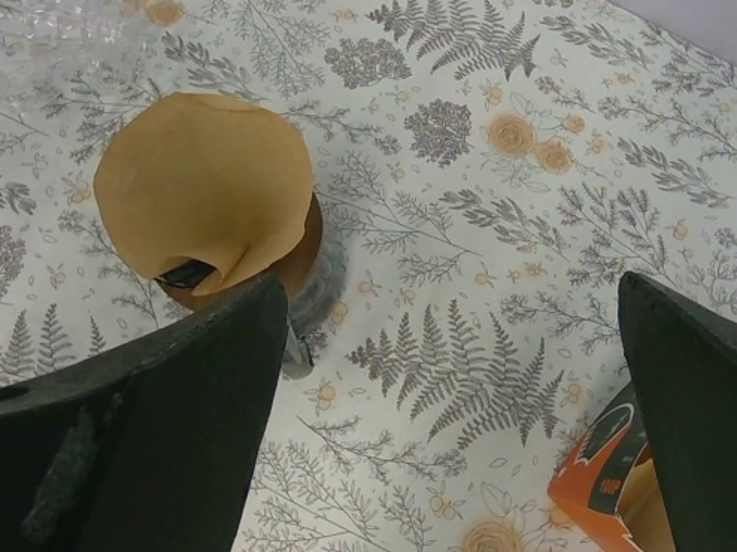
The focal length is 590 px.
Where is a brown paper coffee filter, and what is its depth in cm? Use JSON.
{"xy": [206, 179], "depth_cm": 30.8}
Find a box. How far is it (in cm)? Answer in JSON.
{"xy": [604, 485], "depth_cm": 31.5}
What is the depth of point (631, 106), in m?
0.520
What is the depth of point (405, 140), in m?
0.485
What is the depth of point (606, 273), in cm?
46.3
